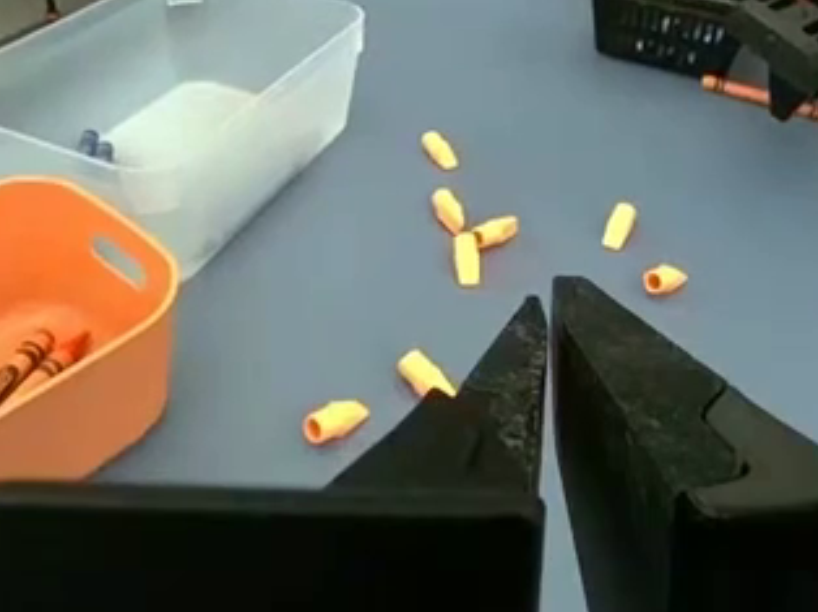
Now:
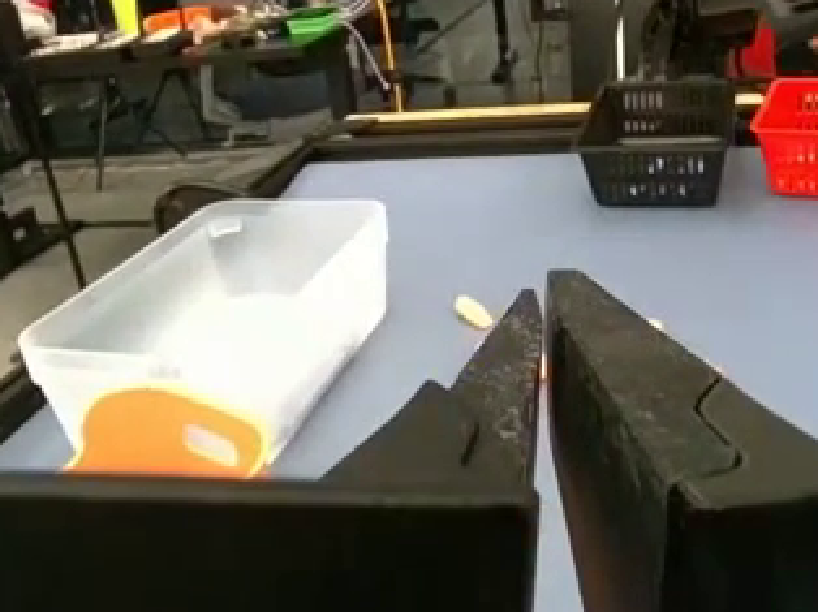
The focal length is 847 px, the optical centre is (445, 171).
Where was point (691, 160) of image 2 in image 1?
[710, 26]
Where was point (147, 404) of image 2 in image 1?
[53, 202]
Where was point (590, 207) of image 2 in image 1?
[588, 51]
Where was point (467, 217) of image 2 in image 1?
[455, 35]
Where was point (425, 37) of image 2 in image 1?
out of view
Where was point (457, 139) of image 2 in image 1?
out of view
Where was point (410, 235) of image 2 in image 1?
[389, 44]
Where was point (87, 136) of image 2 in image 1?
out of view
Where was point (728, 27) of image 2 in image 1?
out of view
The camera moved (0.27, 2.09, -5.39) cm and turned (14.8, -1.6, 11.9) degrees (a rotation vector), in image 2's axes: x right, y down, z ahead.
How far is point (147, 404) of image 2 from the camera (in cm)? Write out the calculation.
Match in image 1: (53, 202)
Lens distortion: small
With the camera's turn undone = (53, 202) rotated by (-14.8, 1.6, -11.9) degrees = (99, 508)
Disparity in y = 508 - 404 = 104 px
Pixels from centre = 508 - 171 = 337 px
Depth = (focal length * move down - pixels from centre * move ahead) / disparity = (847 * 2.09 - 337 * (-5.39)) / 104 = (1770.23 - (-1816.43)) / 104 = 3586.66 / 104 = 34.5 cm
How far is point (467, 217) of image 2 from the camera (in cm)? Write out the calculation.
Match in image 1: (455, 35)
Lens distortion: small
With the camera's turn undone = (455, 35) rotated by (-14.8, 1.6, -11.9) degrees = (473, 252)
Disparity in y = 252 - 217 = 35 px
Pixels from centre = 252 - 171 = 81 px
Depth = (focal length * move down - pixels from centre * move ahead) / disparity = (847 * 2.09 - 81 * (-5.39)) / 35 = (1770.23 - (-436.59)) / 35 = 2206.82 / 35 = 63.1 cm
